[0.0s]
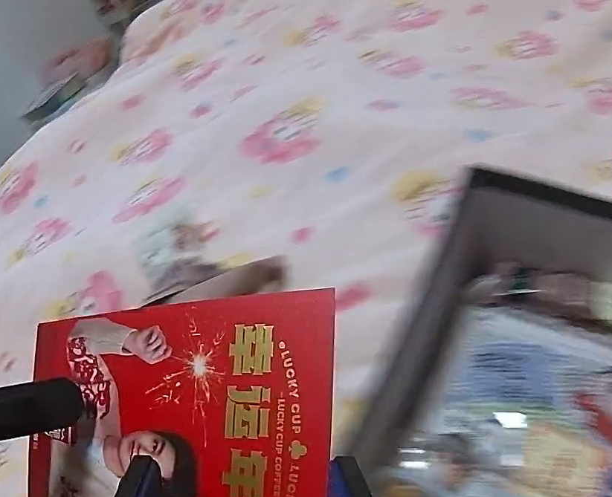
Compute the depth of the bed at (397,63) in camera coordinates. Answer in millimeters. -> The camera is 583 mm from the bed at (397,63).
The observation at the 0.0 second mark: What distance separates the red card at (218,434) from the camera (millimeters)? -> 109 mm, roughly.
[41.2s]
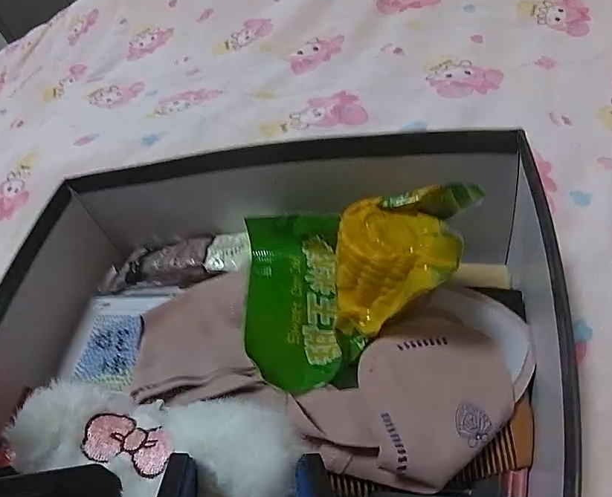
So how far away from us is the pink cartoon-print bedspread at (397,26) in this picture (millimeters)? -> It's 523 mm away.
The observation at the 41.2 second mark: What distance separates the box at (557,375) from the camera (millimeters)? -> Close to 148 mm.
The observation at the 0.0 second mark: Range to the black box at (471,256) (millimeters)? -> The camera is 293 mm from the black box at (471,256).
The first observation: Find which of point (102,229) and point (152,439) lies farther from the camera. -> It's point (102,229).
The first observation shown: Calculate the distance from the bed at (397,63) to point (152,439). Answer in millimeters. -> Estimated: 585 mm.
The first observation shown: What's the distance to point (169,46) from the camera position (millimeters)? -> Roughly 931 mm from the viewpoint.
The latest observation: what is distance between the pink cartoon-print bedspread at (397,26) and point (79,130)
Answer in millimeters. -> They're about 415 mm apart.
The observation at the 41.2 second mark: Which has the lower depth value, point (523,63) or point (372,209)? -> That would be point (372,209).
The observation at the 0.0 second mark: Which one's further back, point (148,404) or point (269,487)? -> The more distant is point (148,404).
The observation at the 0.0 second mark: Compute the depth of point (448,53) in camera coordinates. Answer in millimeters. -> Its depth is about 596 mm.
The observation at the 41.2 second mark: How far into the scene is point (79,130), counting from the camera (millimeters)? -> 521 mm from the camera.
